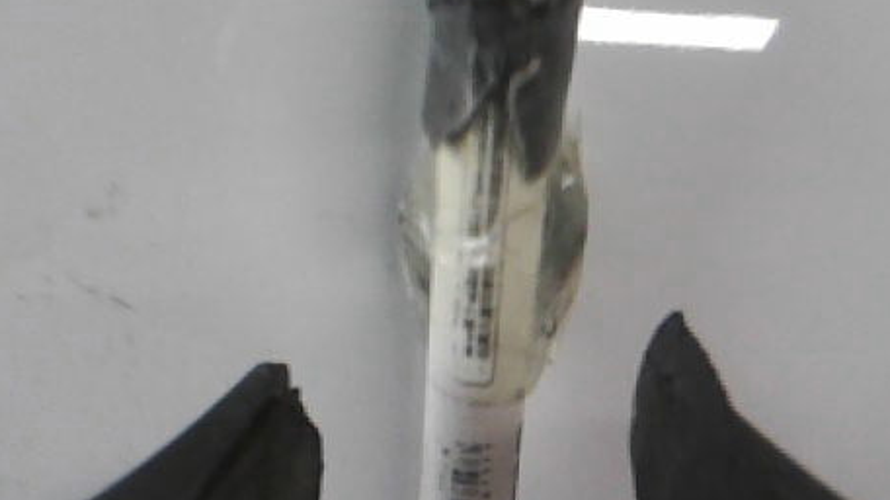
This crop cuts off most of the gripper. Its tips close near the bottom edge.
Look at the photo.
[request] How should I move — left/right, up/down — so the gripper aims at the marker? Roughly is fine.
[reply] Right by 4 mm, then up by 28 mm.
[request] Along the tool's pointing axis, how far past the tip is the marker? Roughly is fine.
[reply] Approximately 23 mm.
